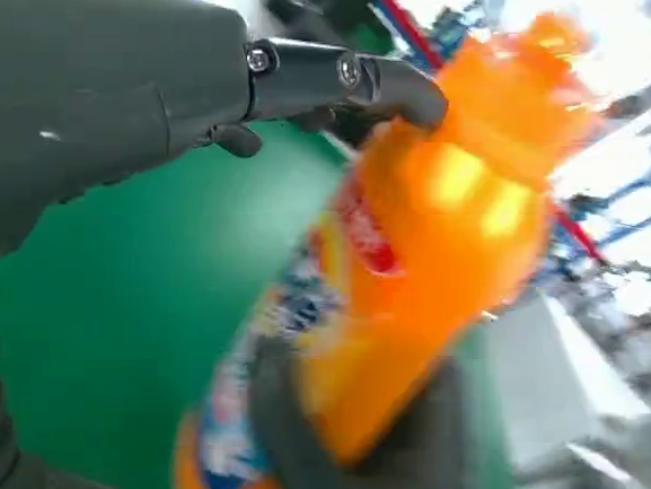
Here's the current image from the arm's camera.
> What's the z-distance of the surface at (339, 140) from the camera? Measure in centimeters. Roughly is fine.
95 cm
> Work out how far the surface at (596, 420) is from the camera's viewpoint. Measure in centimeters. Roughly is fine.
130 cm
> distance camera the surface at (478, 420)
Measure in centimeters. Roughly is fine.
70 cm
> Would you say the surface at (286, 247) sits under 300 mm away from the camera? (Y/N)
N
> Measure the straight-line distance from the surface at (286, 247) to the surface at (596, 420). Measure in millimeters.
1165 mm
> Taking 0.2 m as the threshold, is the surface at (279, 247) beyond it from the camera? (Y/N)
Y
